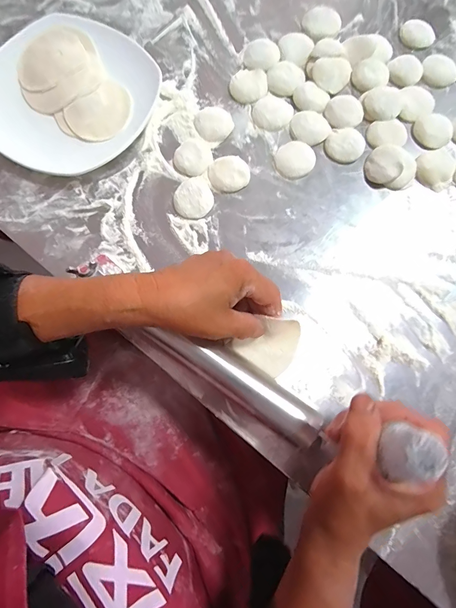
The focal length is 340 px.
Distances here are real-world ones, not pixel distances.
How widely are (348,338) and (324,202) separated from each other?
141 mm

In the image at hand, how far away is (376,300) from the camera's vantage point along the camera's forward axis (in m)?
0.321

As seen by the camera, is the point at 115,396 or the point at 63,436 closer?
the point at 63,436

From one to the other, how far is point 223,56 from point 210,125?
10.0 cm

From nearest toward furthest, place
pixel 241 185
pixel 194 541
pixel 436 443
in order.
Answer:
pixel 436 443 < pixel 194 541 < pixel 241 185

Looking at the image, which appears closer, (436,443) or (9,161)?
(436,443)

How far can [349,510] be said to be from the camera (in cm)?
20.1

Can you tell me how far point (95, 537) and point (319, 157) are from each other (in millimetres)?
382

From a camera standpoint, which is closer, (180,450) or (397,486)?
(397,486)

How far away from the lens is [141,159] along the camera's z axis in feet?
1.162

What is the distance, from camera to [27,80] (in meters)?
0.355

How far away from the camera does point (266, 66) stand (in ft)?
1.233

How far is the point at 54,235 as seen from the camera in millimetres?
333

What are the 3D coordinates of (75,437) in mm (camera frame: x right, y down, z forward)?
(-137, 120, 302)

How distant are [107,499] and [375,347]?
0.255m

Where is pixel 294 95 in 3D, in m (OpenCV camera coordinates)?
(0.073, -0.229, 0.368)

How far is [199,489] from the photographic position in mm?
337

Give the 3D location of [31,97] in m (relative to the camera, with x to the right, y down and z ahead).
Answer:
(-0.207, -0.217, 0.353)

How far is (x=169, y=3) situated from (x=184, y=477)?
539 mm

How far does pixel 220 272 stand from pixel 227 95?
24.7cm

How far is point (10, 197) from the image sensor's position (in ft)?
1.122

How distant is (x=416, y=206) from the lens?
13.44 inches

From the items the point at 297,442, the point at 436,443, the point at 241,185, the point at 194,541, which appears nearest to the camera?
the point at 436,443
